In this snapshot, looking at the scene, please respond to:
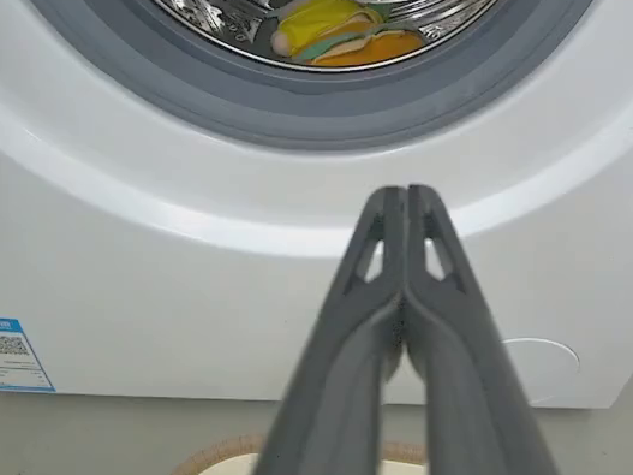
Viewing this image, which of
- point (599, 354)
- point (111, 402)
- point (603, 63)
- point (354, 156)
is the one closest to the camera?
point (603, 63)

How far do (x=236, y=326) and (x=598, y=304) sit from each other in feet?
0.976

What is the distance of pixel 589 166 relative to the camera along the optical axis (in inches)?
14.35

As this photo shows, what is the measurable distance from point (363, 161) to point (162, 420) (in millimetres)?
355

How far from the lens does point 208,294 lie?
48.4cm

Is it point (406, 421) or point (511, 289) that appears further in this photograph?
point (406, 421)

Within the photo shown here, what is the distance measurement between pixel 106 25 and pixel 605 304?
41.2 cm

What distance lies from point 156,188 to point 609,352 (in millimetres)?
403

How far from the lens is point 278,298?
48.1cm

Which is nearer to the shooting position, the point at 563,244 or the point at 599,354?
the point at 563,244

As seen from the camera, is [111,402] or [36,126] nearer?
[36,126]

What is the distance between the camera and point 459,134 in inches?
14.93

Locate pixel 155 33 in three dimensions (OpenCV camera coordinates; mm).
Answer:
(-109, -139, 407)

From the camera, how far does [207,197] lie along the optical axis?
1.436ft

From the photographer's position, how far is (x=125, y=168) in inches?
16.78

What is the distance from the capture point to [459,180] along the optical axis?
1.326ft

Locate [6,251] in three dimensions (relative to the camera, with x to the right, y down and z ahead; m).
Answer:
(-0.222, 0.009, 0.467)

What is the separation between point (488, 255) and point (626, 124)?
0.137 m

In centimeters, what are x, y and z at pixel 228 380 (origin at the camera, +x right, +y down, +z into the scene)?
(-7.8, 12.9, 57.3)

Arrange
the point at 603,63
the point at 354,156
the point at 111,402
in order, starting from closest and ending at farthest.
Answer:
the point at 603,63, the point at 354,156, the point at 111,402

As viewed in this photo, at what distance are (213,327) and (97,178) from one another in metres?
0.157

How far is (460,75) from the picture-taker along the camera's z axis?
0.352 m

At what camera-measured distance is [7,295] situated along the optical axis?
0.504 metres
